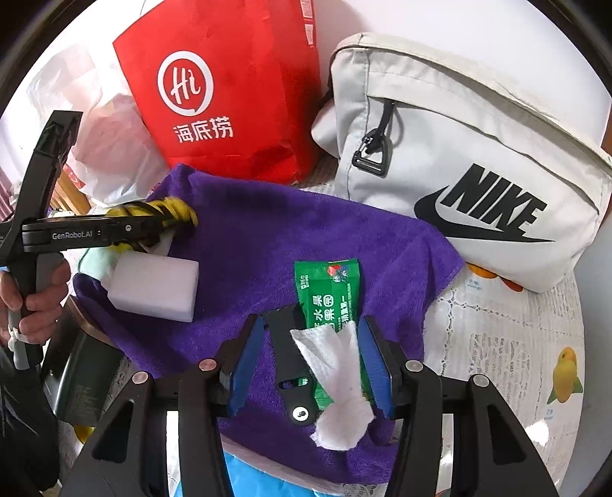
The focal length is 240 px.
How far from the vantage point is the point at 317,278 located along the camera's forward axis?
0.651 ft

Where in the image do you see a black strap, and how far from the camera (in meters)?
(286, 359), 0.158 meters

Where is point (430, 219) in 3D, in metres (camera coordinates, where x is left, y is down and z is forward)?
(-0.100, -0.034, 0.177)

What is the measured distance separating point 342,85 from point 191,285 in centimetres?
21.5

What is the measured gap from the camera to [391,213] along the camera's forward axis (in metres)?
0.195

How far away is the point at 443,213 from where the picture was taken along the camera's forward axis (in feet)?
0.543

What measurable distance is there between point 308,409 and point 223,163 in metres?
0.275

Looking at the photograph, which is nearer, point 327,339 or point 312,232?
point 327,339

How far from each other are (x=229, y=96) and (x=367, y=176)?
0.524 feet

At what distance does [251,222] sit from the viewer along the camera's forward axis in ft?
0.806

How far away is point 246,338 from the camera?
0.091 meters

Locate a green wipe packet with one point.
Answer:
(327, 291)

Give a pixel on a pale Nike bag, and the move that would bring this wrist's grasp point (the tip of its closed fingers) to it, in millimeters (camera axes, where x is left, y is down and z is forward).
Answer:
[478, 153], offset (-122, -115, -1)

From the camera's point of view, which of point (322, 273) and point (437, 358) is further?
point (322, 273)

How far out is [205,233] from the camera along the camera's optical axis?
24.7 cm

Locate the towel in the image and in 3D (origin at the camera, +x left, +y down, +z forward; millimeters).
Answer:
(267,237), at (44, -22, 233)

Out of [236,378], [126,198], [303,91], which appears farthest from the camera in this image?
[126,198]

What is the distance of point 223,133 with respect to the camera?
0.737 ft

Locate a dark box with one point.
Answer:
(80,375)

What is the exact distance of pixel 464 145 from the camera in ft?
0.428

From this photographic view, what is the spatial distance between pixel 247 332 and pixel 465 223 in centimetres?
17.7

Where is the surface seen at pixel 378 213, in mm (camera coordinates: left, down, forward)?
(-59, -41, 198)

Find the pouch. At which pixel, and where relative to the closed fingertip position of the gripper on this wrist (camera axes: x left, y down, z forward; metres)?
[168, 208], offset (0.158, -0.092, 0.090)
